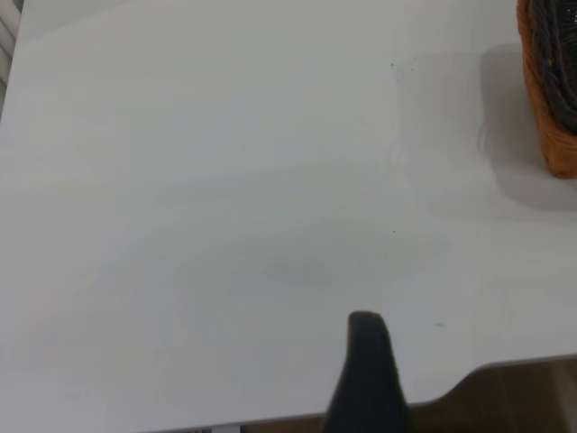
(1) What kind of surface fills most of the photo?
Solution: Most of the photo is filled by a plain, pale tabletop.
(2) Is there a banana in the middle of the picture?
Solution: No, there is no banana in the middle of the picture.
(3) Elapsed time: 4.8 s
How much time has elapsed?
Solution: The elapsed time is 4.8 s.
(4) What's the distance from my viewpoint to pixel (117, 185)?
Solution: 560 mm.
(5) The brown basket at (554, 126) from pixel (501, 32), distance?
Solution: 207 mm.
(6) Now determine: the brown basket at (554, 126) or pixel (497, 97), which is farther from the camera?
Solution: Pixel (497, 97).
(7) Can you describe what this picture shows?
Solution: It shows a mostly empty pale tabletop, with part of a brown basket with a dark lining at the right edge and a blurry dark gripper finger at the bottom.
